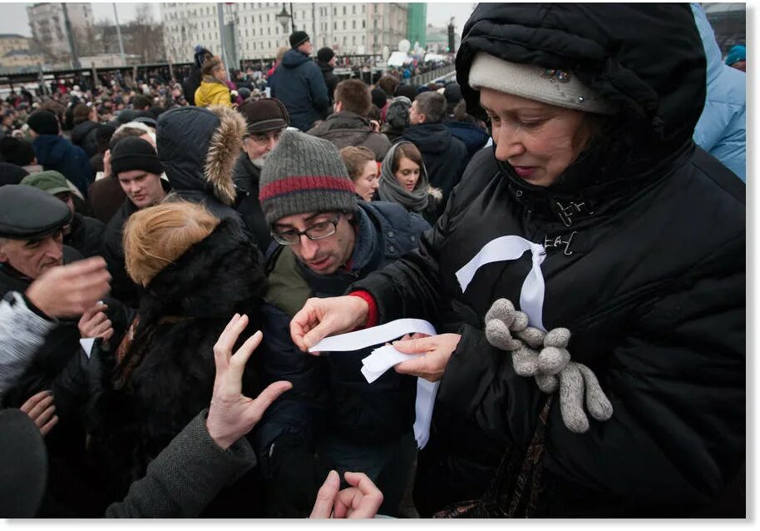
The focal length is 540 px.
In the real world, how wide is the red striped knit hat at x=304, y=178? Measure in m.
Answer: Around 0.200 m
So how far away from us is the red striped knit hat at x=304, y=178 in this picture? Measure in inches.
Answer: Around 46.6 in
